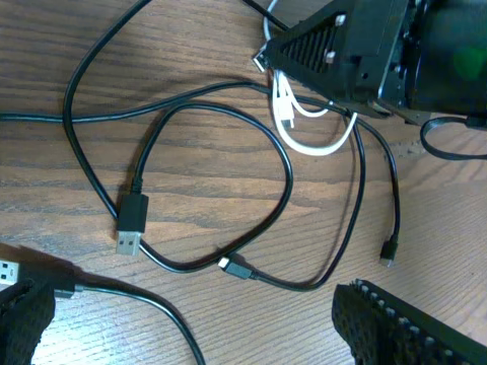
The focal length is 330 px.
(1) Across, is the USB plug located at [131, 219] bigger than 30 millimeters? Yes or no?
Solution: no
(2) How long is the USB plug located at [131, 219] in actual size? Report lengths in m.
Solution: 0.035
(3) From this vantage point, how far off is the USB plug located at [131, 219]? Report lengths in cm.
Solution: 18.3
